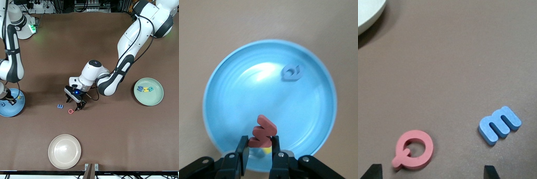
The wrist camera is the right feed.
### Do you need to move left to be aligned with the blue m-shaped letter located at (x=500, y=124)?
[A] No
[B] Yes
[A] No

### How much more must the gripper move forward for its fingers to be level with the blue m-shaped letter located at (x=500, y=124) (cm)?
2.1cm

